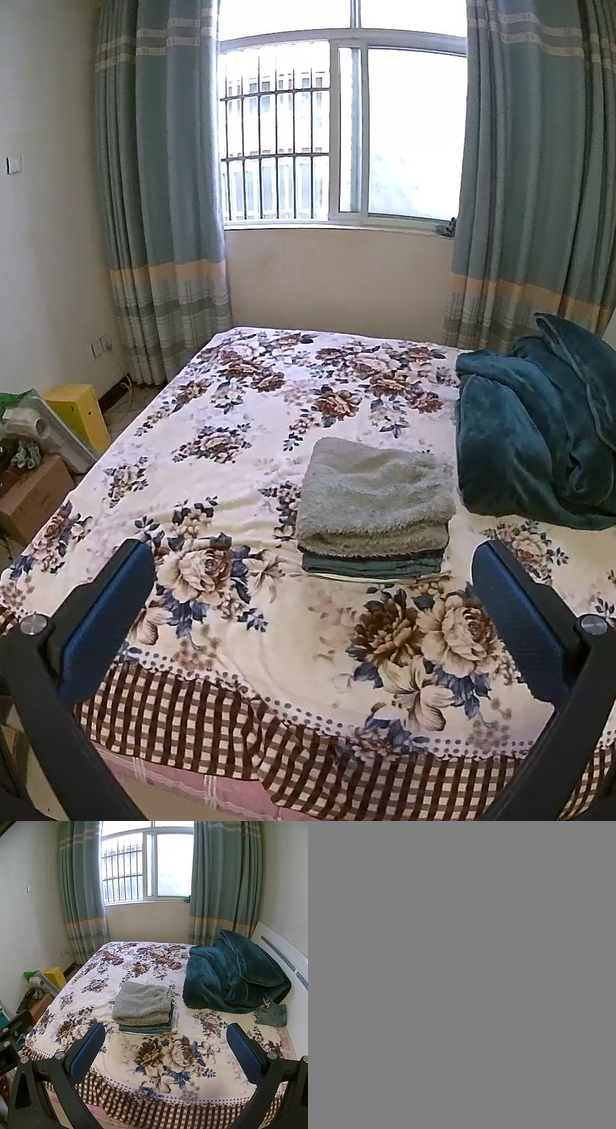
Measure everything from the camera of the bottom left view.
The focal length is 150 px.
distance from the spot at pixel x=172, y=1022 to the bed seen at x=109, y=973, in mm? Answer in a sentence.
Going straight from the spot at pixel x=172, y=1022 to the bed seen at x=109, y=973 covers 767 millimetres.
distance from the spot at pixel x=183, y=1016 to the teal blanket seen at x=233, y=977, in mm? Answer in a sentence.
Going straight from the spot at pixel x=183, y=1016 to the teal blanket seen at x=233, y=977 covers 425 millimetres.
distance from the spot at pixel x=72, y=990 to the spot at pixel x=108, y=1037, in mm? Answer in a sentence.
Going straight from the spot at pixel x=72, y=990 to the spot at pixel x=108, y=1037 covers 638 millimetres.
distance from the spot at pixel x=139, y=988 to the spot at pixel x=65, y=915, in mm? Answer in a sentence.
Going straight from the spot at pixel x=139, y=988 to the spot at pixel x=65, y=915 covers 1953 millimetres.
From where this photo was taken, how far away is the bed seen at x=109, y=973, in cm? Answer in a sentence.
The bed seen at x=109, y=973 lies at roughly 131.5 centimetres from the camera.
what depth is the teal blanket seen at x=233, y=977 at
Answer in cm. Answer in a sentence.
Relative to the camera, the teal blanket seen at x=233, y=977 sits at a depth of 87.0 centimetres.
